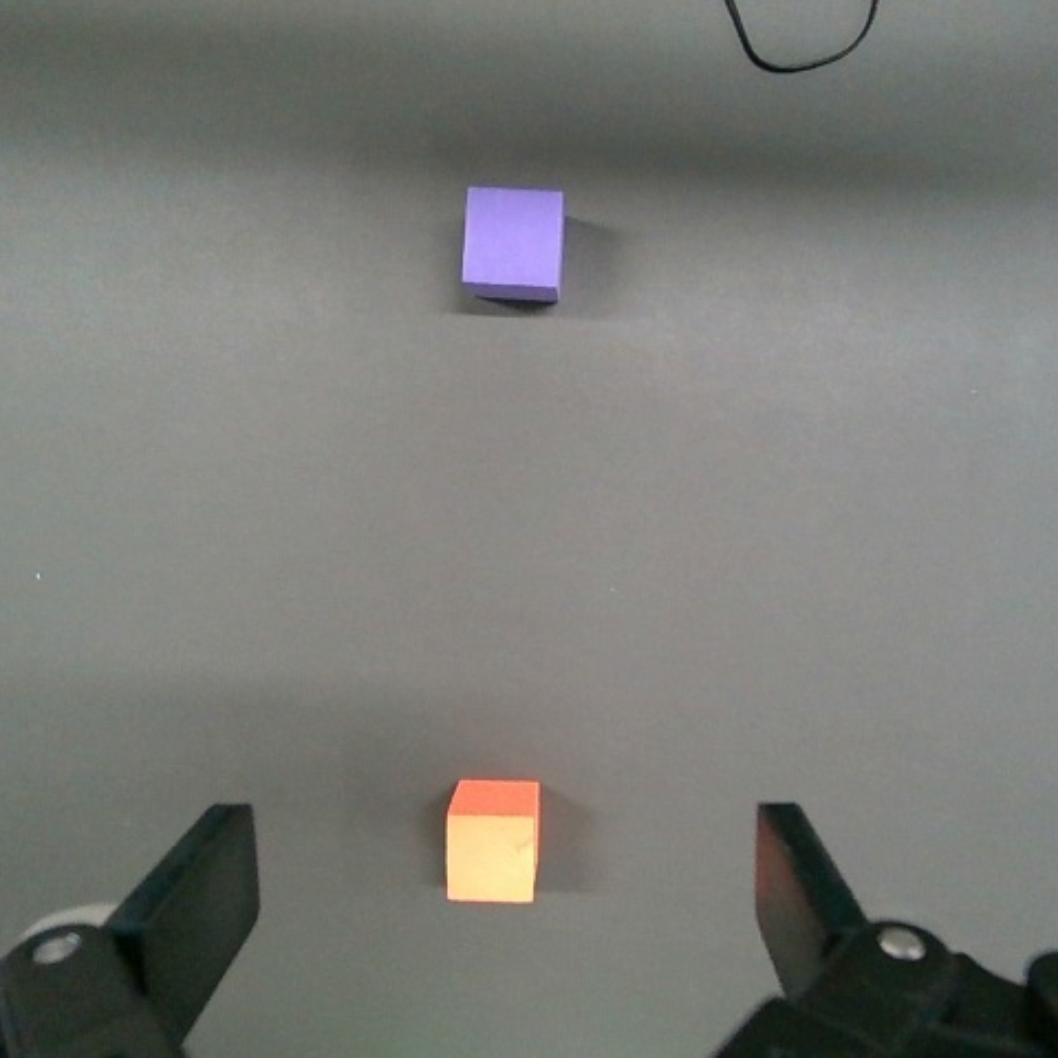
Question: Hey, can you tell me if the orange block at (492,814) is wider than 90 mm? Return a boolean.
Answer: False

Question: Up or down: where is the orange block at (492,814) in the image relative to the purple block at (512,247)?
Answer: Down.

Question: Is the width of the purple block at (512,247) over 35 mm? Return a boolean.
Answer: True

